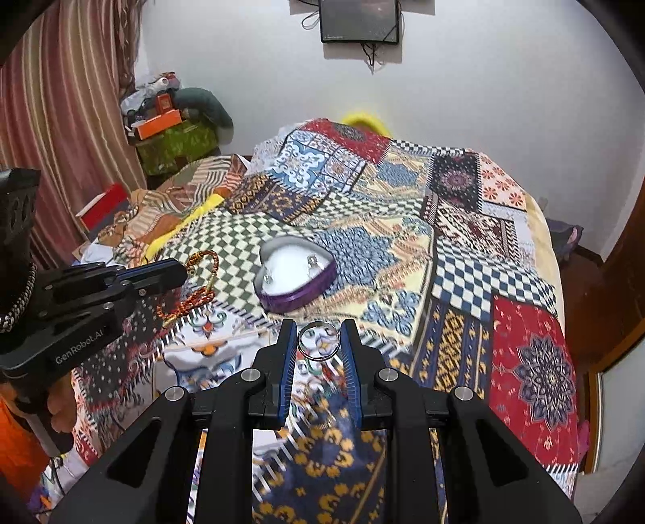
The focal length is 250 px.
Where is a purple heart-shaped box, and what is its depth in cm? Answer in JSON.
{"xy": [285, 302], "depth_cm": 27.8}
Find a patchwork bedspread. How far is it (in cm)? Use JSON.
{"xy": [448, 279], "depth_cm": 25.7}
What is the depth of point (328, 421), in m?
0.16
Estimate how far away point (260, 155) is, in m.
0.61
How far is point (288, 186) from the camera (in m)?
0.53
